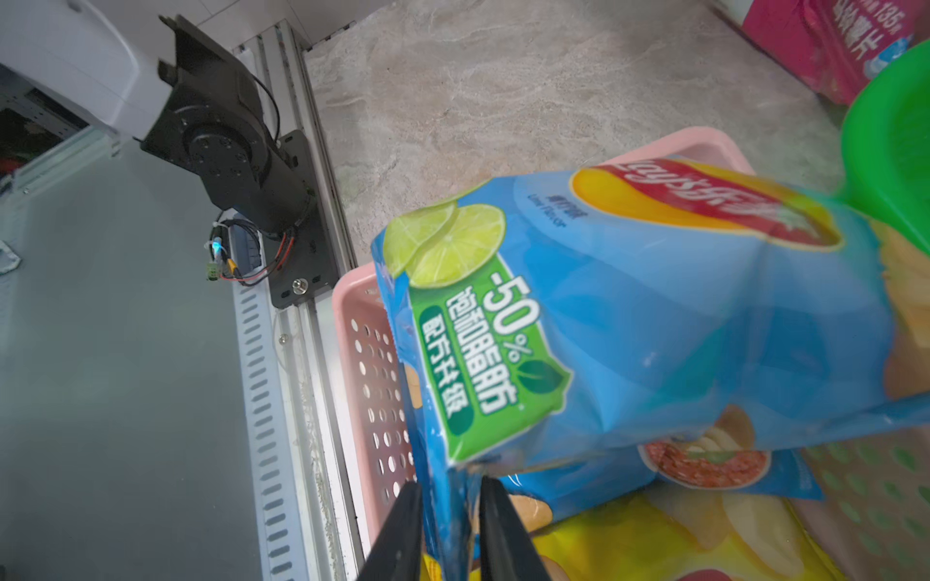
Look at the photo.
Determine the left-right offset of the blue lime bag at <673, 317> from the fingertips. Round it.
0.05 metres to the right
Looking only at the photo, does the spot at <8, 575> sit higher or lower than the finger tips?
lower
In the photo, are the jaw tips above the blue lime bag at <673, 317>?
no
